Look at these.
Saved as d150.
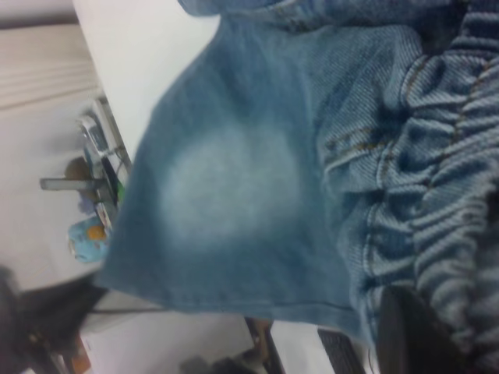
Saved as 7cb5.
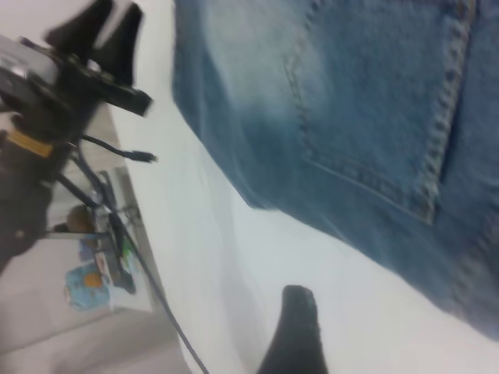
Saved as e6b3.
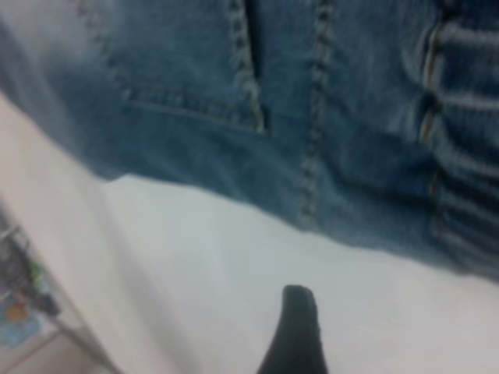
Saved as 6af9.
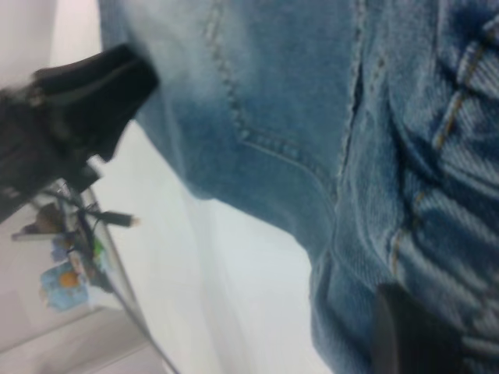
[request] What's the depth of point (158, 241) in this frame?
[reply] about 0.63 meters
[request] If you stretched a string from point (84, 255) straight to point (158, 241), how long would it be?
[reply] about 1.76 meters
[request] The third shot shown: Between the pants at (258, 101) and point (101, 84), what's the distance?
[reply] about 0.13 meters
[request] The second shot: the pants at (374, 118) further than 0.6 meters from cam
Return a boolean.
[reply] false
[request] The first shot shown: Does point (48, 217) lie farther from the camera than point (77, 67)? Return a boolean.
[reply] true
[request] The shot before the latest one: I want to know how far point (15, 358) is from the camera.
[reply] about 3.07 meters
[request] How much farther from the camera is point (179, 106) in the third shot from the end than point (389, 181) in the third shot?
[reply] 0.35 meters
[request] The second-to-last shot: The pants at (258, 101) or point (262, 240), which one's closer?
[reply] the pants at (258, 101)
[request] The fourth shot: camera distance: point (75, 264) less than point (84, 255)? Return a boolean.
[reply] false
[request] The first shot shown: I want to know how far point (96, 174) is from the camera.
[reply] about 2.51 meters
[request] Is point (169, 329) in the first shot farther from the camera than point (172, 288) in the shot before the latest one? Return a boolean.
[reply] true
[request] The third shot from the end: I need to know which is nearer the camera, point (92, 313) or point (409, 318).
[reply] point (409, 318)
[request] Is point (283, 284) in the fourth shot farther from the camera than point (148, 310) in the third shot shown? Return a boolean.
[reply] false
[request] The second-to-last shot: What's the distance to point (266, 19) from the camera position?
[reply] about 0.18 meters
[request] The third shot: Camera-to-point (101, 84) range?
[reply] about 0.29 meters
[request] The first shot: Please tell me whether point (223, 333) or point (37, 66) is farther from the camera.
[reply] point (223, 333)
